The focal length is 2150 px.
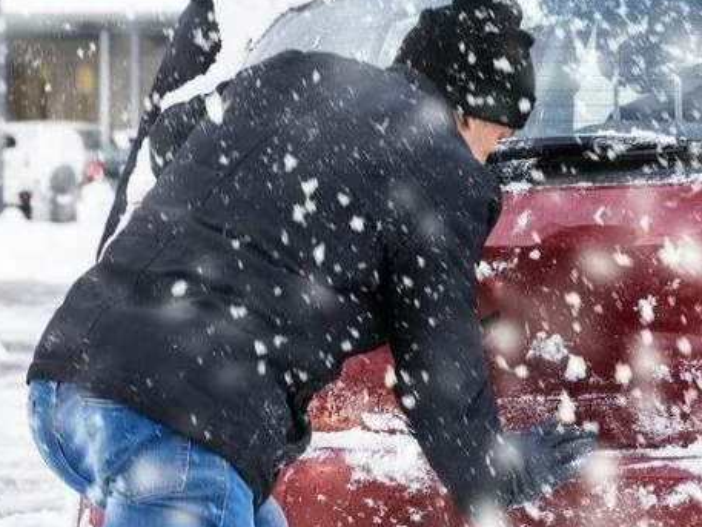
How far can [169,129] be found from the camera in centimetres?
362

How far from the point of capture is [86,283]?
3.14 m

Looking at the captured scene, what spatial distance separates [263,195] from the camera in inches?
119

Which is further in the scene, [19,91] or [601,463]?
[19,91]

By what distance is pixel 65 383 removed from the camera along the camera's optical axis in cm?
305

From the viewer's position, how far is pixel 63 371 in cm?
305

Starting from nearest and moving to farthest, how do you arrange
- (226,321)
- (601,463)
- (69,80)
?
(226,321) → (601,463) → (69,80)

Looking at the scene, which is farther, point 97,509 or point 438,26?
point 97,509

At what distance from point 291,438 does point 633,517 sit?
663mm

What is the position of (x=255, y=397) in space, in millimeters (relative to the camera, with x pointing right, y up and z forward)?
(-133, -187, 3029)

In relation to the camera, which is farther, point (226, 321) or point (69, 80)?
point (69, 80)

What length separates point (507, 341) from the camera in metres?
3.63

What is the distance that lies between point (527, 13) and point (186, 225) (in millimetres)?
1160

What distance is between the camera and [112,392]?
9.77 ft

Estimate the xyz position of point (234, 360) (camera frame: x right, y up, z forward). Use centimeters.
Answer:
(-16, -13, 300)

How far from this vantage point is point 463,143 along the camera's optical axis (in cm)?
311

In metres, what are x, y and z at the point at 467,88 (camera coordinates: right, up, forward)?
(0.17, 0.25, 3.14)

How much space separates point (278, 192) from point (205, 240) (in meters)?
0.12

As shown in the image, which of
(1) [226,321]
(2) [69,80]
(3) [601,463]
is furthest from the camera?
(2) [69,80]

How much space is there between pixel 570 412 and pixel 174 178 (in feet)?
2.82

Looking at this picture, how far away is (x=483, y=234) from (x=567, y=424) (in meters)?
0.57

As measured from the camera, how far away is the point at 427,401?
3054mm

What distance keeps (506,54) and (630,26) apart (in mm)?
780
